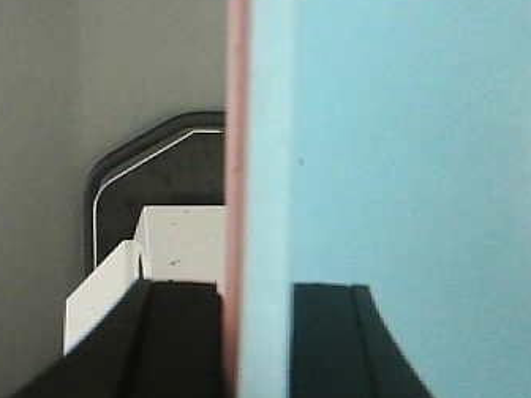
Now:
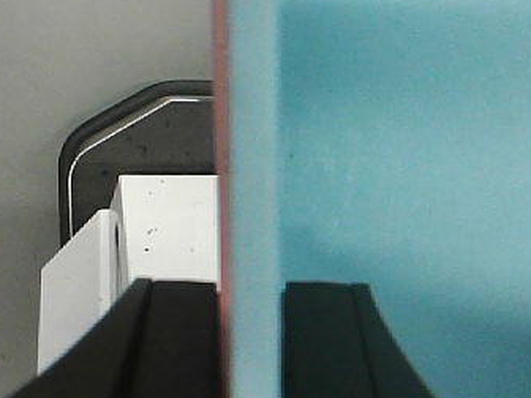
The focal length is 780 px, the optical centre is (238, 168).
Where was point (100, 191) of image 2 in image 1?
[124, 222]
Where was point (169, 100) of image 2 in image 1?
[192, 131]
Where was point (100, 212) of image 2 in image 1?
[124, 243]
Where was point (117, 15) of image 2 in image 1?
[142, 50]
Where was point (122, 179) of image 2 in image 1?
[146, 210]
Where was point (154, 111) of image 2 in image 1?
[177, 142]
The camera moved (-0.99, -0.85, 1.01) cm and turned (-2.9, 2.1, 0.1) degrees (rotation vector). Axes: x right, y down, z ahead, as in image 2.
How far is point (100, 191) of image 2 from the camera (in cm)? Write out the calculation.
In image 1: (124, 222)
Lens distortion: small
Without the rotation = (124, 222) rotated by (2.9, -2.1, -0.1) degrees = (95, 183)
Parallax in y = 183 - 191 = -8 px, too small to triangulate
Estimated depth ~ 103.9 cm
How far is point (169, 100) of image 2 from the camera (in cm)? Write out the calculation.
In image 1: (192, 131)
Lens distortion: small
Without the rotation = (192, 131) rotated by (2.9, -2.1, -0.1) degrees = (163, 91)
Parallax in y = 91 - 100 = -9 px, too small to triangulate
Estimated depth ~ 102.8 cm
